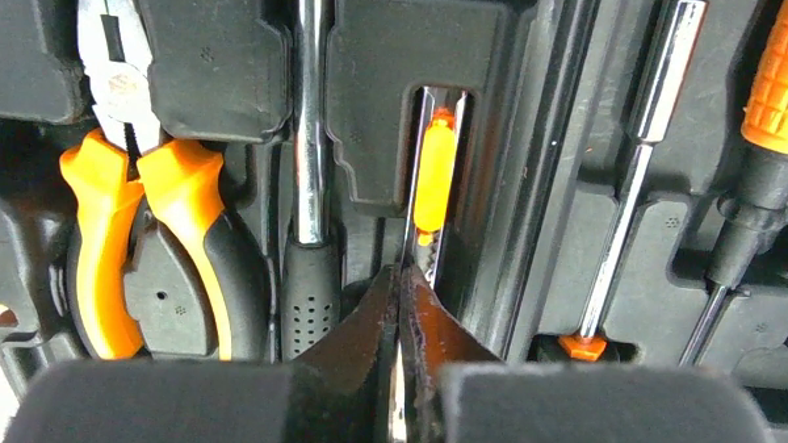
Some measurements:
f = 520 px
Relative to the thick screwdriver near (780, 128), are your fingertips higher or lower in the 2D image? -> Lower.
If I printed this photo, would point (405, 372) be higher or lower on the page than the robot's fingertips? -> Lower.
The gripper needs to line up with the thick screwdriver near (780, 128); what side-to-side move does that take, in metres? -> Right 0.091m.
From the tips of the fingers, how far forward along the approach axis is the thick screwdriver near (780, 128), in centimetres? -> 1.3cm.
